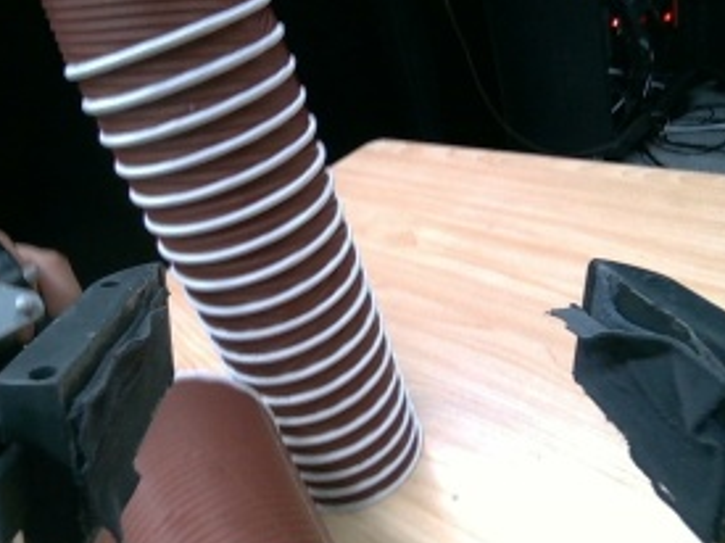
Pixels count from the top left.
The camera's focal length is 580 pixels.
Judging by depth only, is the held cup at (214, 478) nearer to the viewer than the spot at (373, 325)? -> Yes.
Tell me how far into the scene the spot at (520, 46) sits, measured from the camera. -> 161.1 cm.
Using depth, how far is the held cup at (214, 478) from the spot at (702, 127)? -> 204.6 cm.
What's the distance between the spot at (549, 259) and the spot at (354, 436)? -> 24.1 cm.
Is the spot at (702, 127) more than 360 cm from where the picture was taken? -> No.
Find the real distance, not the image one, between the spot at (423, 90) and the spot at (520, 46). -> 29.1 cm.
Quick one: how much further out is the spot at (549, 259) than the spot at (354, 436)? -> 16.2 cm.
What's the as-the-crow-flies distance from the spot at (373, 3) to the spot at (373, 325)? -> 148.1 cm.
